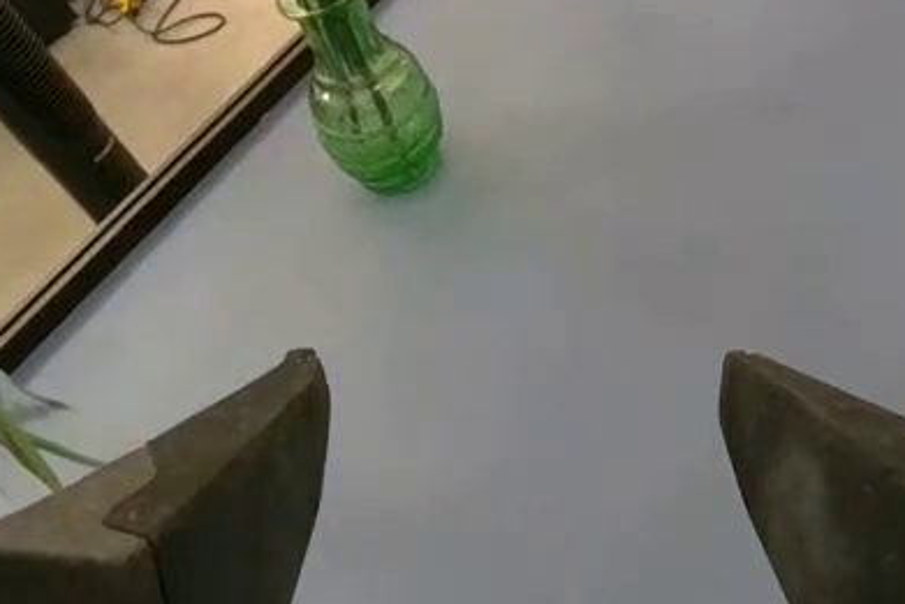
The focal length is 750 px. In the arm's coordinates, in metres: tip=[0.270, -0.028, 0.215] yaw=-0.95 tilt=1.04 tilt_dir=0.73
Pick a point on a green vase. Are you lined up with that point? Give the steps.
Green vase: pixel (373, 96)
Going straight down, the gripper lands: below the picture
Error right in the picture ≈ -0.091 m
Error up in the picture ≈ 0.277 m
Picture right, in the arm's axes = (cos(yaw), sin(yaw)) = (cos(-0.95), sin(-0.95)) = (0.582, -0.813)
Picture up, in the arm's axes = (-sin(yaw), cos(yaw)) = (0.813, 0.582)
Move = error right × picture right + error up × picture up = -0.091 × (0.582, -0.813) + 0.277 × (0.813, 0.582) = (0.172, 0.235) m
Goal = tip + move = (0.270, -0.028) + (0.172, 0.235) = (0.442, 0.207) m
Distance to move = √(0.172² + 0.235²) = 0.291 m
Lined up (within 0.02 m)? 0.291 ≥ 0.02, so no
